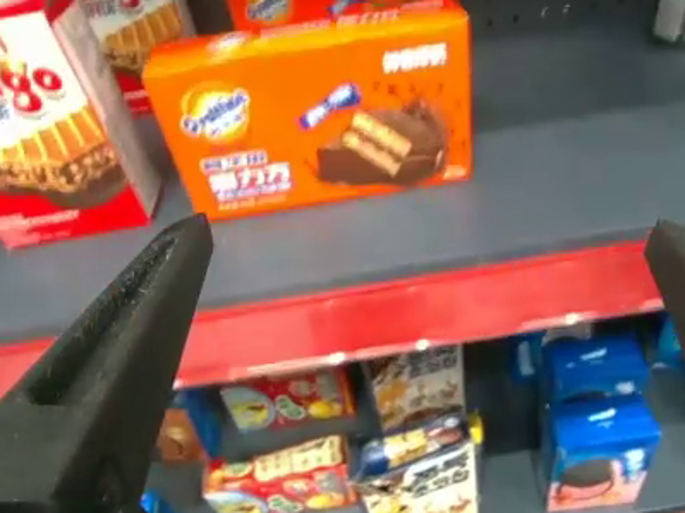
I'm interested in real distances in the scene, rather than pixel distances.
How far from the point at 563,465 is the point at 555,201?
320 millimetres

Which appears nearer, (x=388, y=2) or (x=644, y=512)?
(x=388, y=2)

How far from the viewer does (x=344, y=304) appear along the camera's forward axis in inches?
11.67

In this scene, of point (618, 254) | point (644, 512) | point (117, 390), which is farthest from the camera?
point (644, 512)

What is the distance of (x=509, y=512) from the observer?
592 mm

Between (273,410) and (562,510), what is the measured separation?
0.345 meters

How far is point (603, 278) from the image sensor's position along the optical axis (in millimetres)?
296

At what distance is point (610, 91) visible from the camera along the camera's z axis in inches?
16.23

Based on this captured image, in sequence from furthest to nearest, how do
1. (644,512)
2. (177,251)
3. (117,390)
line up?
(644,512) > (177,251) > (117,390)

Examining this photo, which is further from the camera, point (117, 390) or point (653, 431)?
point (653, 431)

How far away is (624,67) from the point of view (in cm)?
43.6

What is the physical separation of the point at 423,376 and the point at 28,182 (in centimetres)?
42.2

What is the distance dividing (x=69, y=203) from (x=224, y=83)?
0.427 feet

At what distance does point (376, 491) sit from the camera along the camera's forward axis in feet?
1.605

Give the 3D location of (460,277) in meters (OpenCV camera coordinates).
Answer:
(0.063, 0.011, 0.294)

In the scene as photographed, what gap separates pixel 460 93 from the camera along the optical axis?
31.4cm

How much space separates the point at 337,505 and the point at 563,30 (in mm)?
534

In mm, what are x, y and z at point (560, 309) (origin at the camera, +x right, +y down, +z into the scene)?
(121, 30, 303)

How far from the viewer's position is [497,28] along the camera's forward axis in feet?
1.688

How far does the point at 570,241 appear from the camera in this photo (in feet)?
0.982

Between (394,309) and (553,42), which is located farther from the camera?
(553,42)

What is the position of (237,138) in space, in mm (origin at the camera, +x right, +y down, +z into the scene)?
(-58, -66, 319)

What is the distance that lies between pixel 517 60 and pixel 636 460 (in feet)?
1.280
